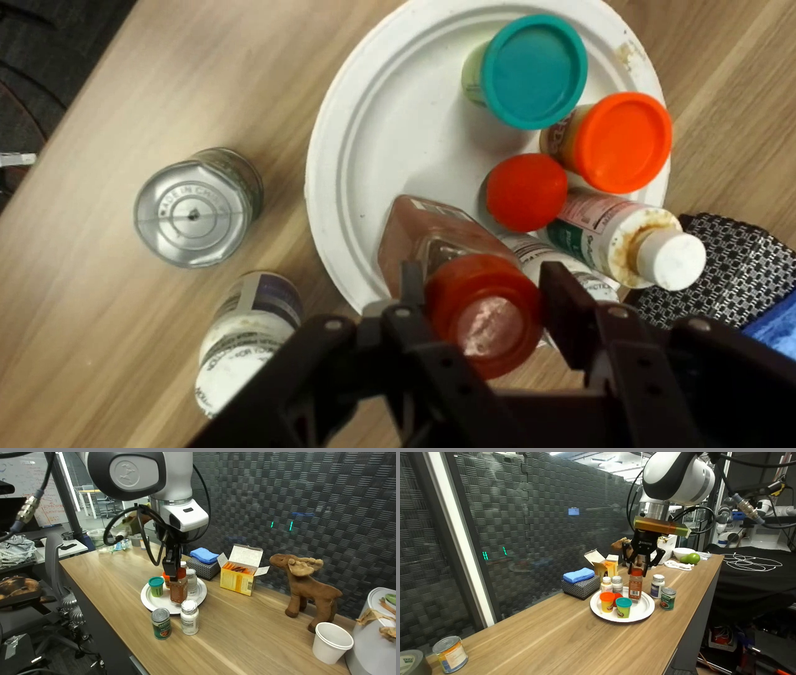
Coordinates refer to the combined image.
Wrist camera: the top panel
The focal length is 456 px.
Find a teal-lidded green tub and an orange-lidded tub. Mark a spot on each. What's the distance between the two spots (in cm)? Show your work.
Teal-lidded green tub: pixel (534, 71), depth ≈ 21.2 cm
Orange-lidded tub: pixel (622, 143), depth ≈ 22.8 cm
Gap in the image plane ≈ 5.7 cm
Depth gap = 22.8 - 21.2 = 1.6 cm
Distance = √(gap in the image plane² + depth gap²) = √(5.7² + 1.6²) = 5.9 cm
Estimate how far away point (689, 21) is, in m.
0.278
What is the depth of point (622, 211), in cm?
22.2
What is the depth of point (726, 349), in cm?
10.8
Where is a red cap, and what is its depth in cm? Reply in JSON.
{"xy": [485, 318], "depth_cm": 15.2}
